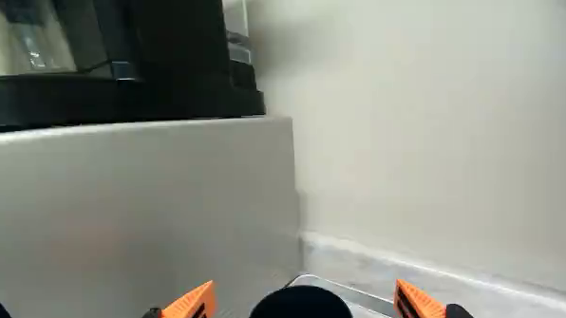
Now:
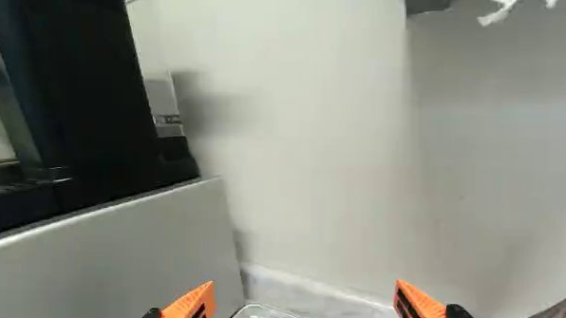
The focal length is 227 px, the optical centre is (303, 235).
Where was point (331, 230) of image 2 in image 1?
[418, 185]
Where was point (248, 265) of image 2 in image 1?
[306, 232]
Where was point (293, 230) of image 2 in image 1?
[365, 188]
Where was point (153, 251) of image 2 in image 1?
[220, 188]
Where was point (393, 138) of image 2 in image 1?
[531, 50]
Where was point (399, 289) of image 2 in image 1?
on the gripper
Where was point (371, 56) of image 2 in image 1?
out of view
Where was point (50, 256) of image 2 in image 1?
[110, 166]
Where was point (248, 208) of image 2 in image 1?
[310, 164]
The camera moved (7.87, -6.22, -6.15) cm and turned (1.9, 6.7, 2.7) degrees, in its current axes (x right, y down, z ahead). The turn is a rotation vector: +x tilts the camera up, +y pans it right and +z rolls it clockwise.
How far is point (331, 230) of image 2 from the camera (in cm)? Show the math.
Same point in image 1: (418, 185)
Lens distortion: small
Corrected for the turn = (418, 185) rotated by (-1.9, -6.7, -2.7) degrees = (384, 191)
Disparity in x = 384 − 331 = 53 px
Pixels from centre = 384 − 303 = 81 px
Depth = (focal length × move right − pixels from centre × move ahead) ÷ disparity = (227 × 7.87 − 81 × (-6.15)) ÷ 53 = (1786.49 − (-498.15)) ÷ 53 = 2284.64 ÷ 53 = 43.1 cm
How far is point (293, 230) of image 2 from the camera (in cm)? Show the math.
Same point in image 1: (365, 188)
Lens distortion: small
Corrected for the turn = (365, 188) rotated by (-1.9, -6.7, -2.7) degrees = (335, 195)
Disparity in x = 335 − 293 = 42 px
Pixels from centre = 335 − 303 = 32 px
Depth = (focal length × move right − pixels from centre × move ahead) ÷ disparity = (227 × 7.87 − 32 × (-6.15)) ÷ 42 = (1786.49 − (-196.8)) ÷ 42 = 1983.29 ÷ 42 = 47.2 cm
